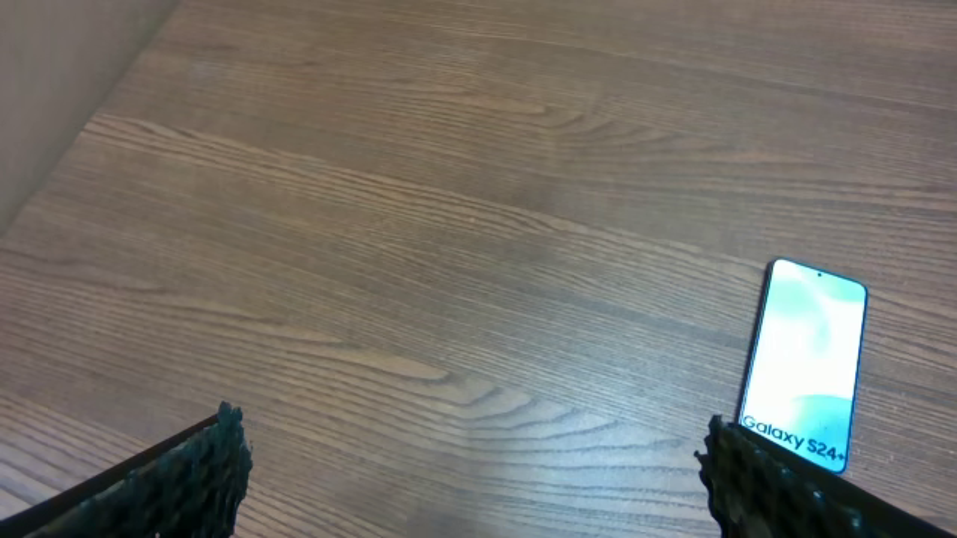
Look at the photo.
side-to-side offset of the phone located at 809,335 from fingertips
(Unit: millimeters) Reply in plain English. Lining my fingers up with the phone located at 809,335 takes a sideways move of 259 millimeters to the right.
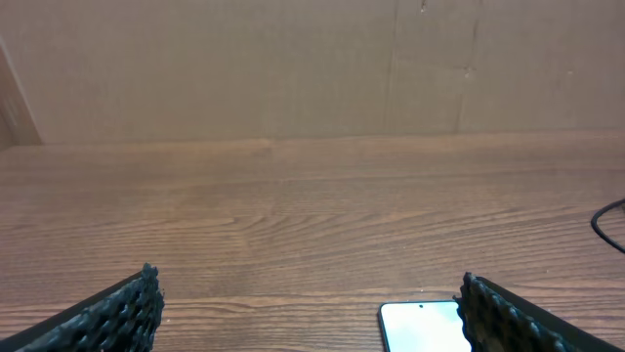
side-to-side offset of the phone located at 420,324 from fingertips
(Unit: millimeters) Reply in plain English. Lining my fingers up with the phone located at 420,324 takes a sideways move of 91 millimeters to the right.
